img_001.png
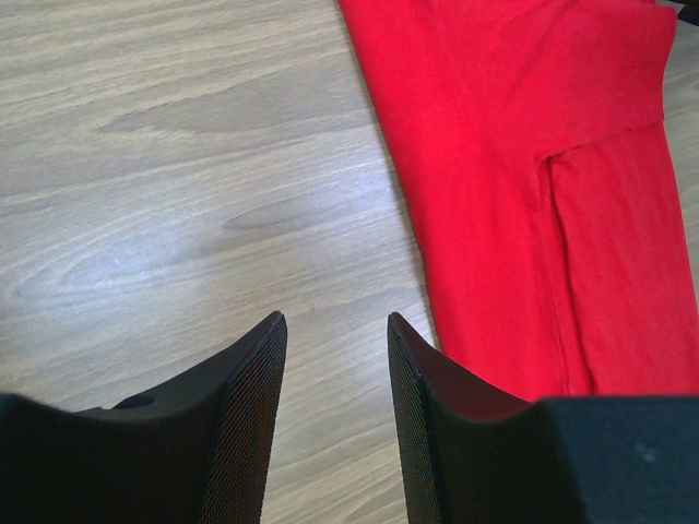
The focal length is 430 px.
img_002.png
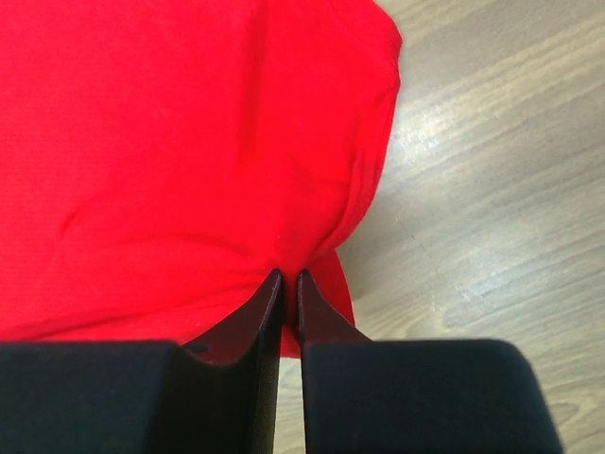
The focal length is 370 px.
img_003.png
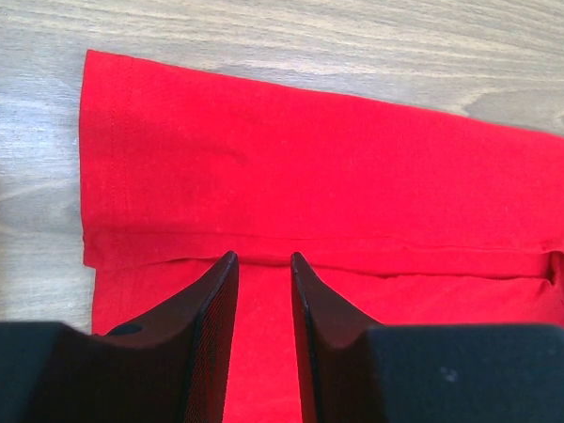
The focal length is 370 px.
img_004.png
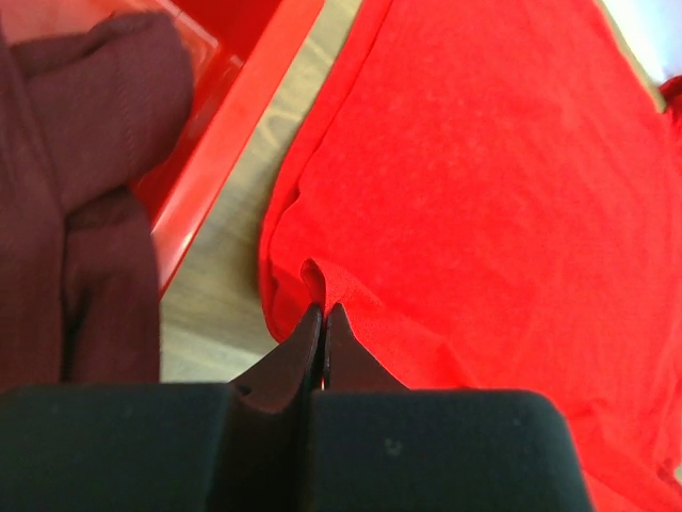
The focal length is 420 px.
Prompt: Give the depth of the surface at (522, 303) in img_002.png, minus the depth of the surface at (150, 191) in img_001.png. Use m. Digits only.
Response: -0.038

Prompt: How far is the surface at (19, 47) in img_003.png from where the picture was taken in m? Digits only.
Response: 0.169

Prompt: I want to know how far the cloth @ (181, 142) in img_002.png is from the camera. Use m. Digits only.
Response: 0.236

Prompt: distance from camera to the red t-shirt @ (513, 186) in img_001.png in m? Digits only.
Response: 0.309

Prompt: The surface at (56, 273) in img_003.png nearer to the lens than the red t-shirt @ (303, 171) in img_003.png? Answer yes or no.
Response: Yes.

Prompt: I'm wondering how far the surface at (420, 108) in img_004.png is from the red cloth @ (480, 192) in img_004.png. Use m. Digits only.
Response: 0.081

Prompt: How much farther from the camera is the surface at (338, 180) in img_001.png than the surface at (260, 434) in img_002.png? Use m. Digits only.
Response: 0.198

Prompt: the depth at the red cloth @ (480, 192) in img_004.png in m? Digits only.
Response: 0.318

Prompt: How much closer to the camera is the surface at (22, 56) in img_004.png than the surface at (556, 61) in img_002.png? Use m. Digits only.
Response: 0.080

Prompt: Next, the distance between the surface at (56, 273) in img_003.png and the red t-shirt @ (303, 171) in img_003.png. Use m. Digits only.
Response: 0.148

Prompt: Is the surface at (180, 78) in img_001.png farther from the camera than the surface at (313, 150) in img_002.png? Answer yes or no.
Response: Yes.

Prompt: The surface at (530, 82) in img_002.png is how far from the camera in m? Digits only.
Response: 0.204

